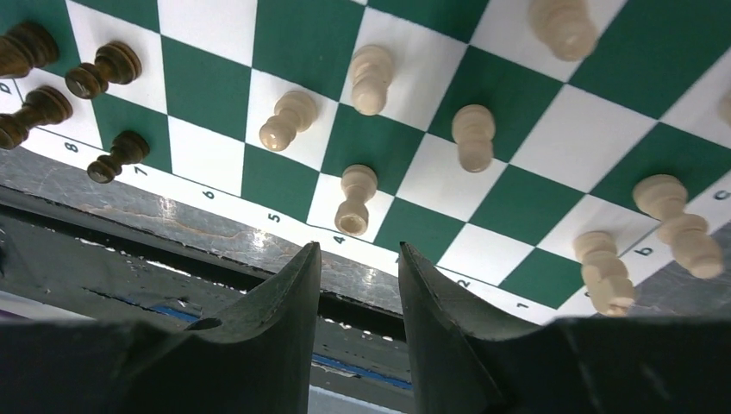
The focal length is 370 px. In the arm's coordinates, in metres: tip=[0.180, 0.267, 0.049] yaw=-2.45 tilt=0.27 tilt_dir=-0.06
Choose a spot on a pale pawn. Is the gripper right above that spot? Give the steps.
Pale pawn: pixel (296, 108)
Going straight down, the gripper lands at: (374, 194)
Gap right in the picture ≈ -0.030 m
Gap up in the picture ≈ 0.047 m
Picture right, in the arm's axes = (cos(yaw), sin(yaw)) = (cos(-2.45), sin(-2.45)) = (-0.770, -0.638)
Picture up, in the arm's axes = (-sin(yaw), cos(yaw)) = (0.638, -0.770)
Move = gap right * picture right + gap up * picture up = -0.030 * (-0.770, -0.638) + 0.047 * (0.638, -0.770) = (0.053, -0.017) m
New position = tip + move = (0.180, 0.267) + (0.053, -0.017) = (0.233, 0.250) m
Distance to move = sqrt(0.053^2 + (-0.017)^2) = 0.056 m
Lined up (within 0.02 m)? 0.056 >= 0.02, so no
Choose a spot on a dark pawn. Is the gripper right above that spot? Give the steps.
Dark pawn: pixel (130, 148)
Going straight down, the gripper lands at: (374, 194)
Gap right in the picture ≈ -0.117 m
Gap up in the picture ≈ 0.019 m
Picture right, in the arm's axes = (cos(yaw), sin(yaw)) = (cos(-2.45), sin(-2.45)) = (-0.770, -0.638)
Picture up, in the arm's axes = (-sin(yaw), cos(yaw)) = (0.638, -0.770)
Move = gap right * picture right + gap up * picture up = -0.117 * (-0.770, -0.638) + 0.019 * (0.638, -0.770) = (0.102, 0.060) m
New position = tip + move = (0.180, 0.267) + (0.102, 0.060) = (0.282, 0.327) m
Distance to move = sqrt(0.102^2 + 0.060^2) = 0.118 m
Lined up (within 0.02 m)? 0.118 >= 0.02, so no
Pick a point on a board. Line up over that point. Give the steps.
Board: pixel (608, 120)
Going straight down, the gripper lands at: (374, 194)
Gap right in the picture ≈ 0.086 m
Gap up in the picture ≈ 0.047 m
Picture right, in the arm's axes = (cos(yaw), sin(yaw)) = (cos(-2.45), sin(-2.45)) = (-0.770, -0.638)
Picture up, in the arm's axes = (-sin(yaw), cos(yaw)) = (0.638, -0.770)
Move = gap right * picture right + gap up * picture up = 0.086 * (-0.770, -0.638) + 0.047 * (0.638, -0.770) = (-0.036, -0.091) m
New position = tip + move = (0.180, 0.267) + (-0.036, -0.091) = (0.144, 0.176) m
Distance to move = sqrt((-0.036)^2 + (-0.091)^2) = 0.098 m
Lined up to begin with (within 0.02 m)? 0.098 >= 0.02, so no
